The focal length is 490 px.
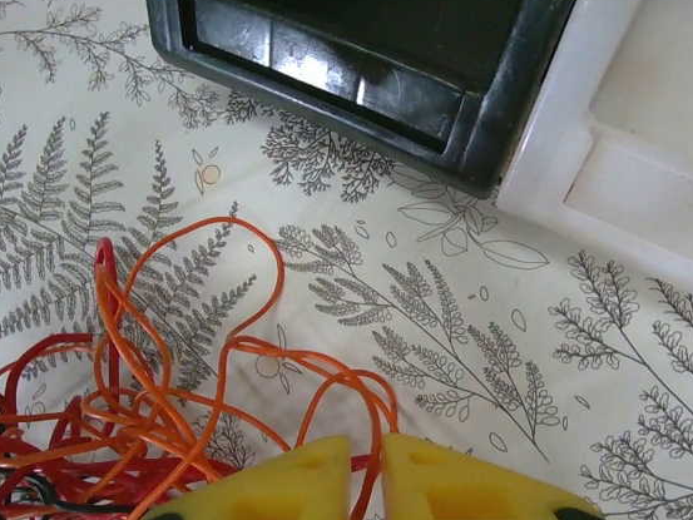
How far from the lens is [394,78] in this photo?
0.128m

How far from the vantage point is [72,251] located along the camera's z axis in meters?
0.187

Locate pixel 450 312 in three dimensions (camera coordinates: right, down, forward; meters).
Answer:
(0.033, 0.017, 0.153)

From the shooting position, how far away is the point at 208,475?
0.130 meters

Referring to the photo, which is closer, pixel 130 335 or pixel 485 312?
pixel 485 312

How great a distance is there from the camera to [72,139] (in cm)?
19.9

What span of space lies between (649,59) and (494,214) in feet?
0.237

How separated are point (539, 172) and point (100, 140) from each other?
0.166m

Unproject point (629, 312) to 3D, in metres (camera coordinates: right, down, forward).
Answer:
(0.084, 0.016, 0.142)

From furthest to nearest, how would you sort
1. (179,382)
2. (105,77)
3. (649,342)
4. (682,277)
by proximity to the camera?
(105,77) > (179,382) > (649,342) > (682,277)

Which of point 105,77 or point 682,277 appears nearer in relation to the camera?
point 682,277

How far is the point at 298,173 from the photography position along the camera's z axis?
0.574ft

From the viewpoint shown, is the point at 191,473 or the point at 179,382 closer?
the point at 191,473

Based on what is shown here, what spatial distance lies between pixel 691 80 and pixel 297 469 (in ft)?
0.548

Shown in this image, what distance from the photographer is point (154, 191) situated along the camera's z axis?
186 mm

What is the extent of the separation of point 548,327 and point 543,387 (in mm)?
18

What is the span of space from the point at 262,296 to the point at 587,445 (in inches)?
4.34

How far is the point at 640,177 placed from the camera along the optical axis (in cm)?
10.8

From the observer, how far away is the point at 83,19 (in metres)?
0.213

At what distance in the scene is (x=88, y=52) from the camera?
0.208 meters

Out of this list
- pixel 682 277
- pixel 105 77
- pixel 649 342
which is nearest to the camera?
pixel 682 277

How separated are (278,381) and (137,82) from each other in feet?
0.437

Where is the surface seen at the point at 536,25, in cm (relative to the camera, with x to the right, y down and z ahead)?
(3.9, -4.8, 10.0)
